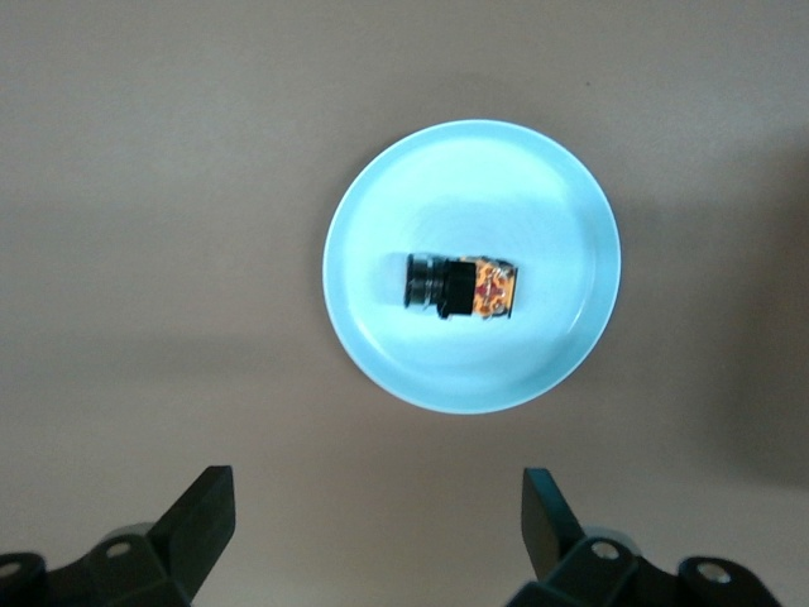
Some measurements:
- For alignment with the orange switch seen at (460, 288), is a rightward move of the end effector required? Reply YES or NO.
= YES
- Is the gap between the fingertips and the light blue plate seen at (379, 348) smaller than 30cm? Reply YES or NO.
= YES
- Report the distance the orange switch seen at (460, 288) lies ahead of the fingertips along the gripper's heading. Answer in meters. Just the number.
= 0.139
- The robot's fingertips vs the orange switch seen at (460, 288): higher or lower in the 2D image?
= lower
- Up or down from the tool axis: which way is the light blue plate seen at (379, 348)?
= up
